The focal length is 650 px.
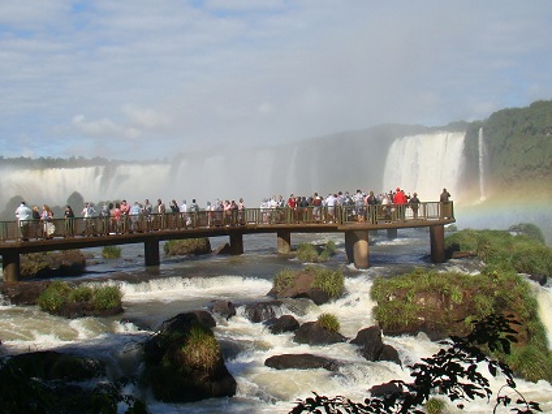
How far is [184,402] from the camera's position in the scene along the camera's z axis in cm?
1257

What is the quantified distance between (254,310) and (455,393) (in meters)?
14.3

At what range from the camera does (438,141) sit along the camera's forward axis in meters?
58.0

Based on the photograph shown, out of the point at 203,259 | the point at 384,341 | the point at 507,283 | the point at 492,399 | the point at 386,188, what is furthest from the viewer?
the point at 386,188

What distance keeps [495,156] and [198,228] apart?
4251 centimetres

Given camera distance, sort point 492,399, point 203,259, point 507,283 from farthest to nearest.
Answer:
point 203,259
point 507,283
point 492,399

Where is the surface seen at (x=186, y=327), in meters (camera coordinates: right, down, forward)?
(-1.86, 2.51, 13.62)

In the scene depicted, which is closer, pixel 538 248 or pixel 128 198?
pixel 538 248

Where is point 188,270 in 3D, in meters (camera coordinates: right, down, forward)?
(-3.54, 2.55, 26.31)

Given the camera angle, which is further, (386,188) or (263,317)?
(386,188)

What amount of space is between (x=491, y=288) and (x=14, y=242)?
51.9 ft

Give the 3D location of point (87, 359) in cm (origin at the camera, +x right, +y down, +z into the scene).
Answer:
(-386, 314, 1341)

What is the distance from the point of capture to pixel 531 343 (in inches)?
715

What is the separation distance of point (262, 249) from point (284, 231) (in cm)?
379

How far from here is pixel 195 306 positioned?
19626 mm

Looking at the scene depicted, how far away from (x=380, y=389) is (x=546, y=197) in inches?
2038

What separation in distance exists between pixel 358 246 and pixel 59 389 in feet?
57.8

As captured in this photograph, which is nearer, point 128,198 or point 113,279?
point 113,279

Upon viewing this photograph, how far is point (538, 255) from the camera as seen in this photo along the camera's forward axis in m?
25.1

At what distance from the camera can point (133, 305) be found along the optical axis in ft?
65.1

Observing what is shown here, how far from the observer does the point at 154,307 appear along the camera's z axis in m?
19.5

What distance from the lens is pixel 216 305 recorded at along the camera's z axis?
1873 centimetres

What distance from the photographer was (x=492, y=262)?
25.6 m
